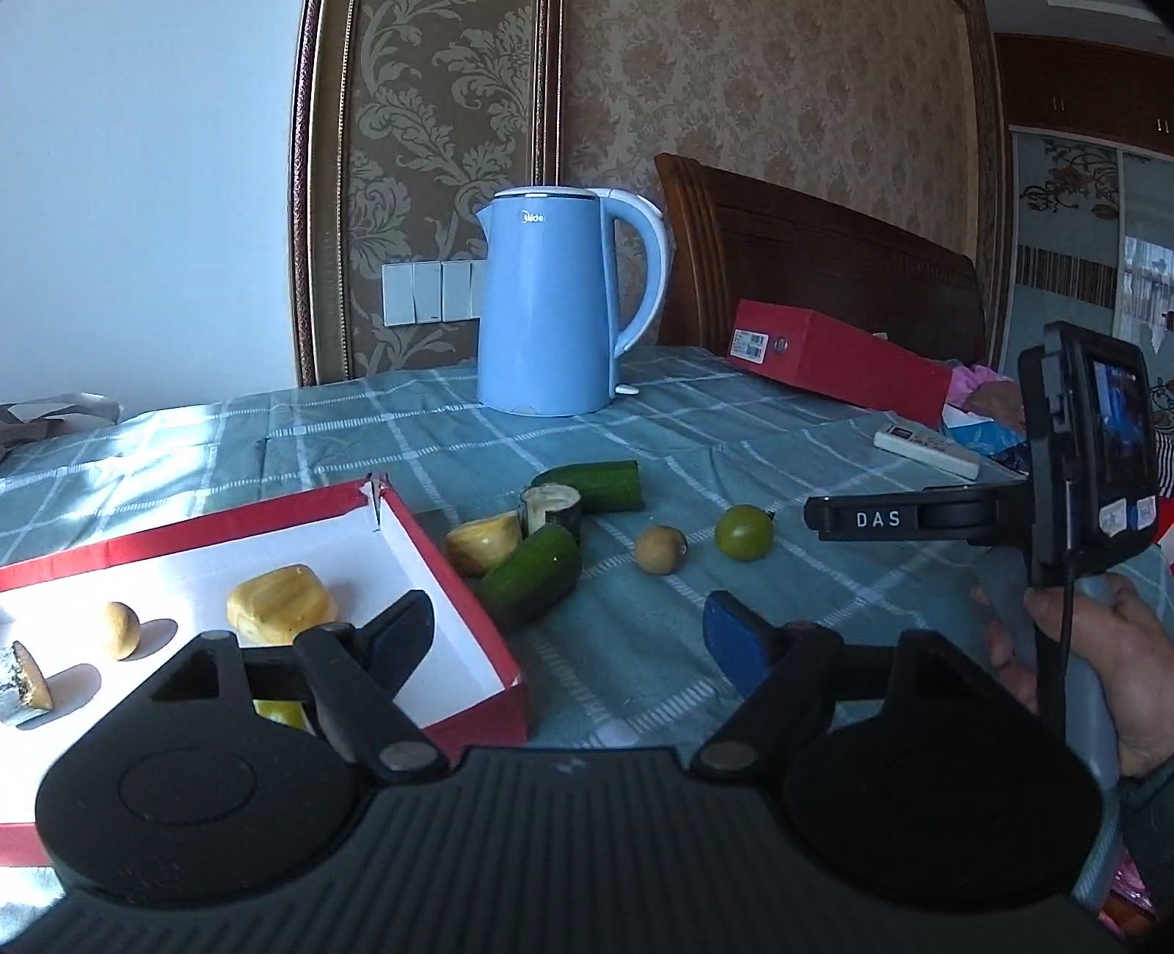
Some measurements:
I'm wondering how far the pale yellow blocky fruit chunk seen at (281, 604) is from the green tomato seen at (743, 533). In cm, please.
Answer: about 24.8 centimeters
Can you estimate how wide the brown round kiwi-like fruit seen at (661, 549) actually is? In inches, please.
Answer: about 1.2 inches
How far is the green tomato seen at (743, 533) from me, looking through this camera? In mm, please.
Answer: about 305 millimeters
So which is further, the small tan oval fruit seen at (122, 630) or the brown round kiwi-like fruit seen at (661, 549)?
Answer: the brown round kiwi-like fruit
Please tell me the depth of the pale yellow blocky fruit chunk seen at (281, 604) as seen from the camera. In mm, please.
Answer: about 219 millimeters
